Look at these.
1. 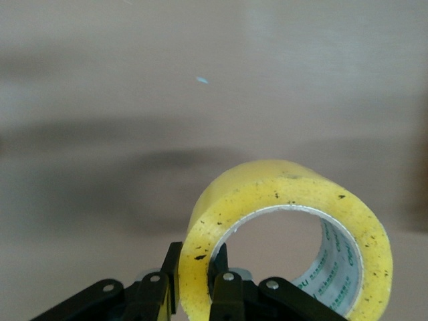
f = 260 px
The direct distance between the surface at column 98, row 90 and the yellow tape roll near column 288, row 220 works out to 295 millimeters.
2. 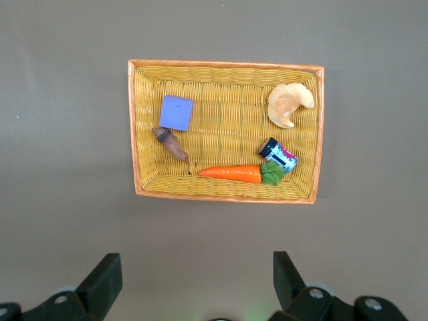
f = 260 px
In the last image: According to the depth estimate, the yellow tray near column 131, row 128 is 528 millimeters from the camera.
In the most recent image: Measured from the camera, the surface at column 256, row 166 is 588 millimeters away.
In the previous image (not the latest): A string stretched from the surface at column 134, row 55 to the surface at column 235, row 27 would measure 122 millimeters.
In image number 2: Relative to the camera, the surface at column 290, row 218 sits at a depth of 627 millimeters.
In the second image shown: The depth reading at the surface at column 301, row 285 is 114 millimeters.
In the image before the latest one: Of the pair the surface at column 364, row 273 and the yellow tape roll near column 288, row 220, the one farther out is the yellow tape roll near column 288, row 220.
